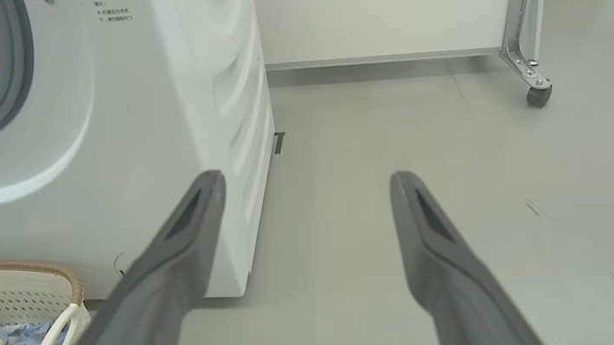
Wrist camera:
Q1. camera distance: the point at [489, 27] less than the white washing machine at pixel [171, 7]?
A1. No.

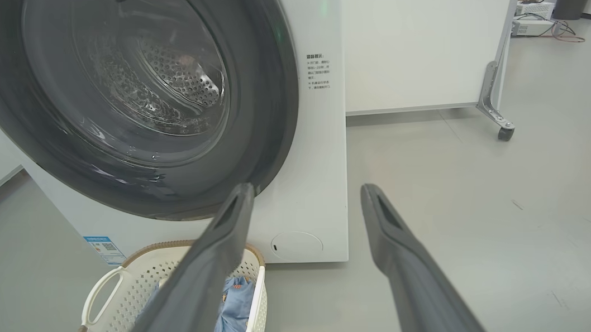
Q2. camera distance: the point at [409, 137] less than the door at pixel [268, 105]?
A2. No.

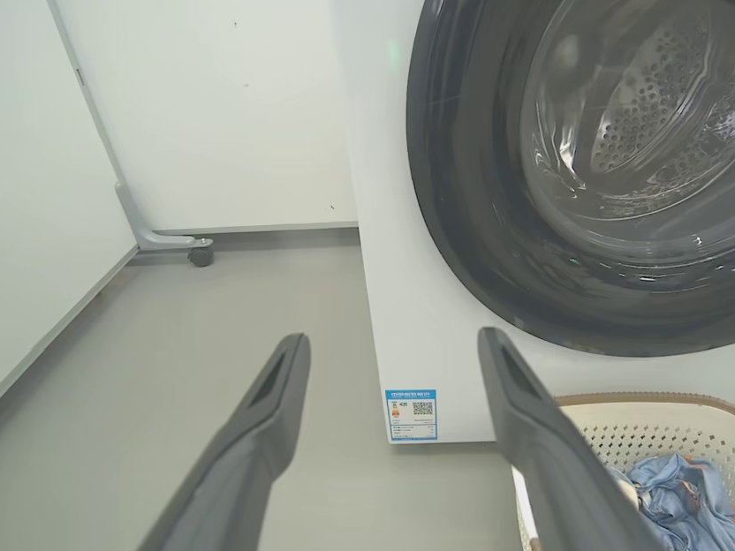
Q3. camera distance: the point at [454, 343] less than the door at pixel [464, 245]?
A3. No.

